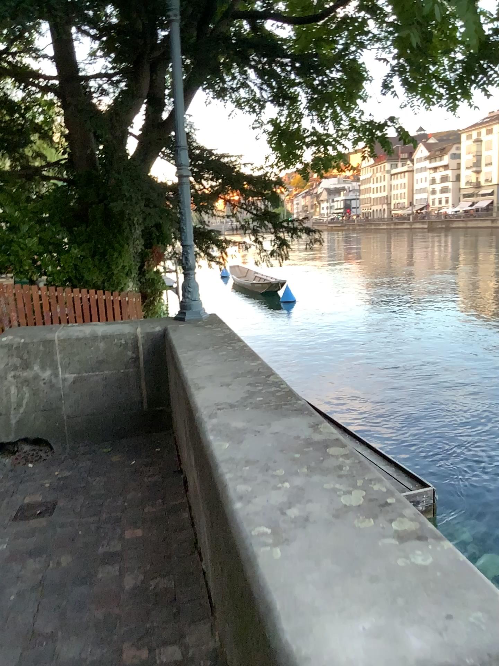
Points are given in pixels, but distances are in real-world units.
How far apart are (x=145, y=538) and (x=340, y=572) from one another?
1.73 metres

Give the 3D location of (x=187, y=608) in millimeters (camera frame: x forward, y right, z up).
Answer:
(2090, -231, -1068)

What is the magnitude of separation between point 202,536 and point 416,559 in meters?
0.85

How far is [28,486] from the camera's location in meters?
3.28

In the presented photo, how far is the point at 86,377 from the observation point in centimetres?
387

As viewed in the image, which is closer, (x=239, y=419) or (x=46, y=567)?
(x=239, y=419)

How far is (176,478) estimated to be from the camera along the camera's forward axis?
3180mm

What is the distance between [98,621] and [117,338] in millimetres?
2140

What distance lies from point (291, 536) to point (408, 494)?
340mm

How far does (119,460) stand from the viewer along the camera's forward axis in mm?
3584

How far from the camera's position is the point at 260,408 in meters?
2.09

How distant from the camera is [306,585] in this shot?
1.05 meters

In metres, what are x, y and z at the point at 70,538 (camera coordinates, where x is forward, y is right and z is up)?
(2.63, -0.85, -1.01)

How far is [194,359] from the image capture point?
2896 millimetres

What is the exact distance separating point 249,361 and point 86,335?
5.04 feet

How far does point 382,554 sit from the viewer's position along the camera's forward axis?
3.72 ft

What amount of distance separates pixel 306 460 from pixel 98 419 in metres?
2.65

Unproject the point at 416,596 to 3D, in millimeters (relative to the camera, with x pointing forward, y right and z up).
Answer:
(1009, 305, -492)

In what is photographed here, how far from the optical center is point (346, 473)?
150 cm
